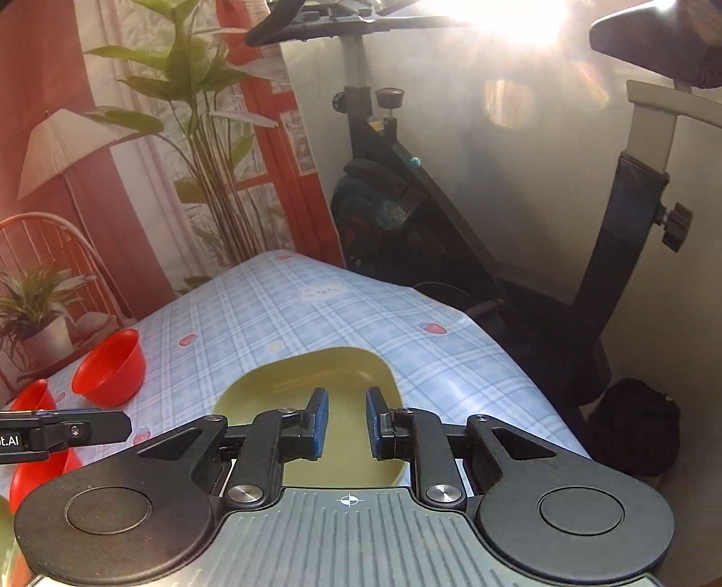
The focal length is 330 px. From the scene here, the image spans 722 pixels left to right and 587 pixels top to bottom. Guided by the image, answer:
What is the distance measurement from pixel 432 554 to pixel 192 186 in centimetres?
69.9

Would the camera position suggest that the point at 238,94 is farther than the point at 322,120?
No

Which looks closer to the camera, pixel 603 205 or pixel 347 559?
pixel 347 559

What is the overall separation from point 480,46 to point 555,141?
0.281 m

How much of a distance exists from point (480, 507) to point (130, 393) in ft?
1.332

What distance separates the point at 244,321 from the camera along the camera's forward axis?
41.6cm

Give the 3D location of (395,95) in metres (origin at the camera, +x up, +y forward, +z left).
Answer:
(0.410, 0.529, -0.094)

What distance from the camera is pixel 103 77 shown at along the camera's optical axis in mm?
392

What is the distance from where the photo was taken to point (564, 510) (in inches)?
1.76

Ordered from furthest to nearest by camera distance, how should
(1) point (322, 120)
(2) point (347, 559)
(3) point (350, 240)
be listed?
(3) point (350, 240) → (1) point (322, 120) → (2) point (347, 559)

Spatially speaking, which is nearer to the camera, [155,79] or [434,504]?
[434,504]

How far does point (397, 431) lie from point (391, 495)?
0.125ft

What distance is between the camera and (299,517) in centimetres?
5.2

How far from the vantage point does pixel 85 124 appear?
419 mm

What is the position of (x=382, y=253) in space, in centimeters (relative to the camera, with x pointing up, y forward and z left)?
(14.5, 78.9, -8.8)

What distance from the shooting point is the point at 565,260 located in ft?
2.175

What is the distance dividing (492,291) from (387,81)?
711mm

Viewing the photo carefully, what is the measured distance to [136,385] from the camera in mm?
345

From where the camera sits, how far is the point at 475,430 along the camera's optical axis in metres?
0.081

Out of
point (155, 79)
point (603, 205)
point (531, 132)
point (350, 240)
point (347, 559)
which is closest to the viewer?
point (347, 559)

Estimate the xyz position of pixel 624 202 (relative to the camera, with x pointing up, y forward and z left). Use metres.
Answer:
(0.125, 0.265, -0.311)

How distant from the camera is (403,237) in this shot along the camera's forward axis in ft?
2.294

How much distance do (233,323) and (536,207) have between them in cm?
69.6
